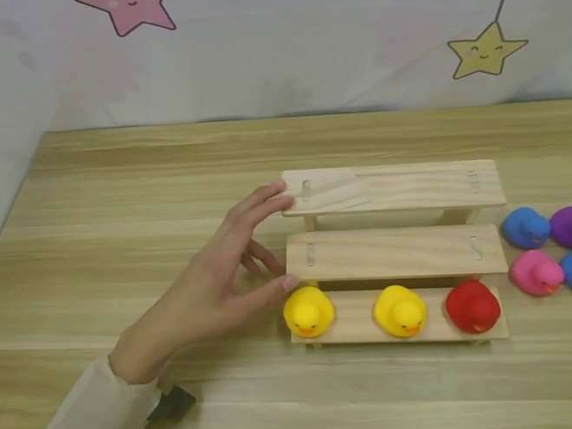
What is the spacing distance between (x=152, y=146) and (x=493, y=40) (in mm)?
465

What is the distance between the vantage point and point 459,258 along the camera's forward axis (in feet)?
1.26

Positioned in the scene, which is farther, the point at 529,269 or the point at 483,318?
the point at 529,269

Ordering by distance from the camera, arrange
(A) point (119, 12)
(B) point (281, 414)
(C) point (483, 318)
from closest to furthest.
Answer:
(C) point (483, 318) < (B) point (281, 414) < (A) point (119, 12)

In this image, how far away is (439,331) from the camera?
389mm

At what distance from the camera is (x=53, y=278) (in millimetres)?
518

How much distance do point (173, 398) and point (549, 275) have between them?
1.247ft

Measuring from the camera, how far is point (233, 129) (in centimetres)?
61.8

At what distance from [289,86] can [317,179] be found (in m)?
0.25

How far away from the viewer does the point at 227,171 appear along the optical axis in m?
0.57

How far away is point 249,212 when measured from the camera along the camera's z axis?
0.38 m

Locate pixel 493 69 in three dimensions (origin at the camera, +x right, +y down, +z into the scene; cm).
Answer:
(25.7, -20.0, 51.5)

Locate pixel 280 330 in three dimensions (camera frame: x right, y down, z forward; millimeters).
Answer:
(-5, 137, 452)

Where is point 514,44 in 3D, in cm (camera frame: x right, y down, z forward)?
(26.6, -22.0, 48.3)

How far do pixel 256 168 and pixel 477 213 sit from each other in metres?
0.29

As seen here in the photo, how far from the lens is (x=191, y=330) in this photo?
0.35m

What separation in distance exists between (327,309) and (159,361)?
0.15 meters

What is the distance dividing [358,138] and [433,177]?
215mm

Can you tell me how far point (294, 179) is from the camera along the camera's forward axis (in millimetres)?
406

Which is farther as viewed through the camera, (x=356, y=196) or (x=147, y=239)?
(x=147, y=239)

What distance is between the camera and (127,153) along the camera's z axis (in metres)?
0.61

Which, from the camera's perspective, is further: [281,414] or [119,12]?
[119,12]

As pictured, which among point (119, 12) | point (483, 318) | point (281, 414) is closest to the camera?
point (483, 318)
